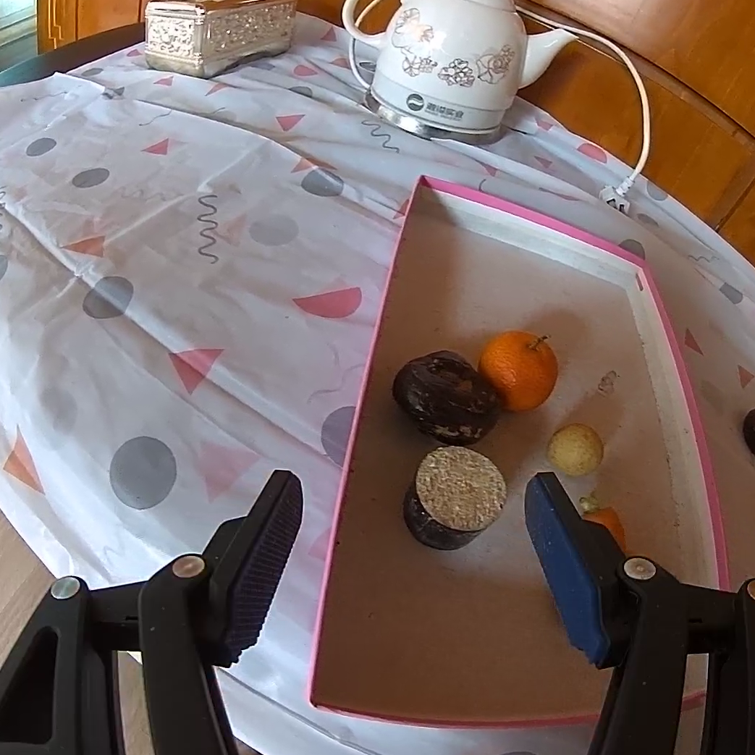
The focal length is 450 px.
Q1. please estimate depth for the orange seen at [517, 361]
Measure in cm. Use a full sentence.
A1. From the viewpoint of this photo, the orange seen at [517, 361] is 19.6cm away.

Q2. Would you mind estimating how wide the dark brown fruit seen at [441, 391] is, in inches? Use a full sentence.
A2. Edge to edge, the dark brown fruit seen at [441, 391] spans 1.7in.

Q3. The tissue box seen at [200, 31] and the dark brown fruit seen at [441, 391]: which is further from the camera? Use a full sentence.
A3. In this photo, of the tissue box seen at [200, 31] and the dark brown fruit seen at [441, 391], the more distant one is the tissue box.

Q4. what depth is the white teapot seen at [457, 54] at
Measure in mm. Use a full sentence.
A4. From where the picture was taken, the white teapot seen at [457, 54] is about 332mm away.

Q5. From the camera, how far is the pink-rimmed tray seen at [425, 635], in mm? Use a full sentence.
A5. The distance from the camera to the pink-rimmed tray seen at [425, 635] is 145mm.

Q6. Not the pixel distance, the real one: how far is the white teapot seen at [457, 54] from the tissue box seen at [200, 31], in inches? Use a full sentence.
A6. A straight line from the white teapot seen at [457, 54] to the tissue box seen at [200, 31] would be 10.9in long.

